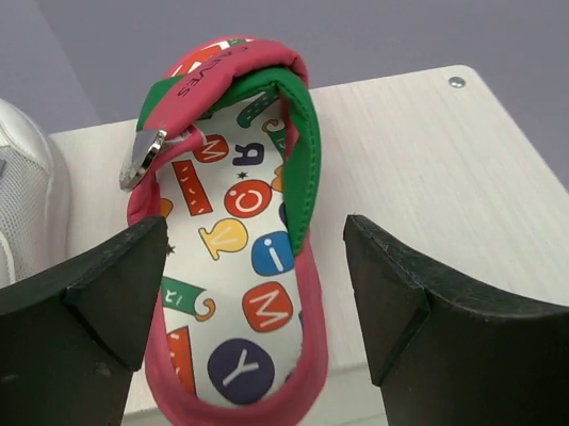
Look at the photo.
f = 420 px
What's the camera's distance to the flip-flop near column 237, row 354? In cm, please. No need to be exact.
Answer: 17 centimeters.
